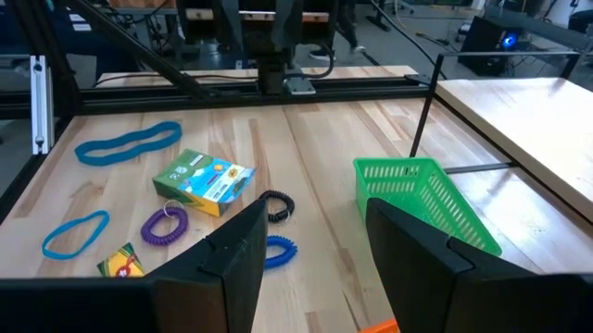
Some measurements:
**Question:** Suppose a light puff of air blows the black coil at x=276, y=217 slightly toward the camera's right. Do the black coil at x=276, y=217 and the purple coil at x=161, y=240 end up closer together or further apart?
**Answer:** Further apart

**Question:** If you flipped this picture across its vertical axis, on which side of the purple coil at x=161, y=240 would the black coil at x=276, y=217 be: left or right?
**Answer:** Left

